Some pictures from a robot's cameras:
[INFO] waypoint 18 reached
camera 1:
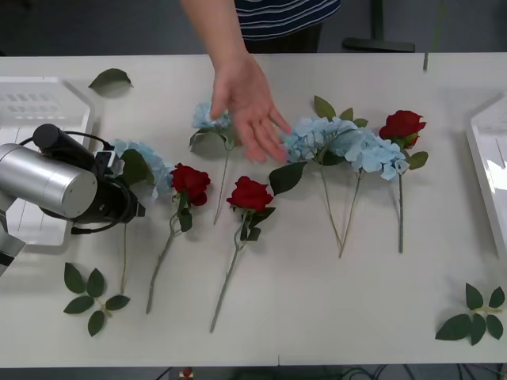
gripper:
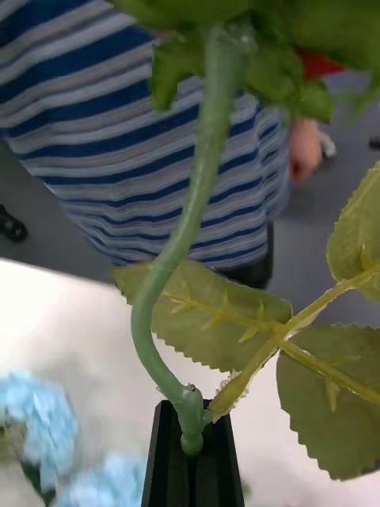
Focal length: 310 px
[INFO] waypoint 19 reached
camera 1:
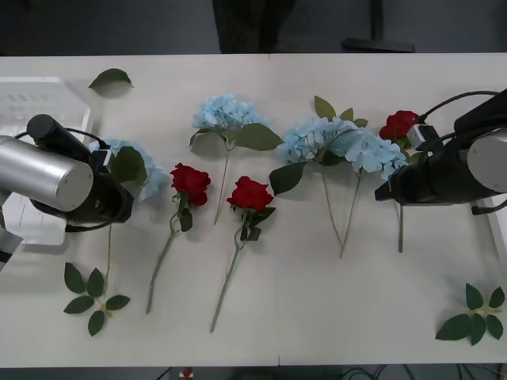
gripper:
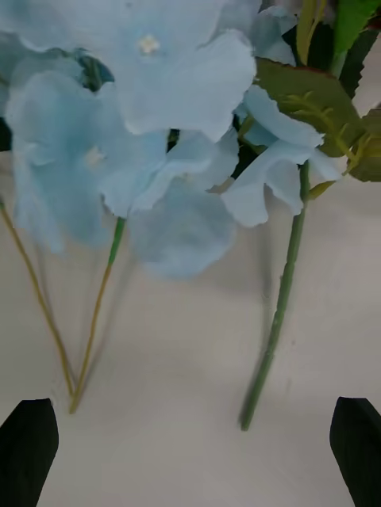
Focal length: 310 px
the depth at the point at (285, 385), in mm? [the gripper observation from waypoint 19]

202 mm

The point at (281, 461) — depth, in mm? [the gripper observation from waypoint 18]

392 mm

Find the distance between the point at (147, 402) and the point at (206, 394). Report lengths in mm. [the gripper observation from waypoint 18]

88 mm

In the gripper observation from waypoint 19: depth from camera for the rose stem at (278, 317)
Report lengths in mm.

190 mm

